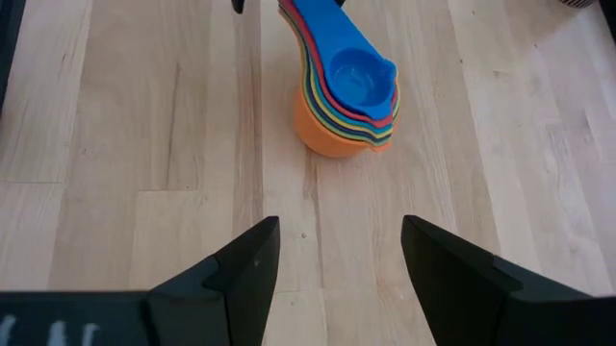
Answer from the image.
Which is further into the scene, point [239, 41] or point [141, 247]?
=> Point [239, 41]
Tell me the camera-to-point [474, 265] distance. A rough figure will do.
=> 7 cm
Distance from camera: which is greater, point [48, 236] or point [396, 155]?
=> Point [396, 155]
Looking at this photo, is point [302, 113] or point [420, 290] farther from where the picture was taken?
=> Point [302, 113]
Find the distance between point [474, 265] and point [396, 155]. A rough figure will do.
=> 24 cm
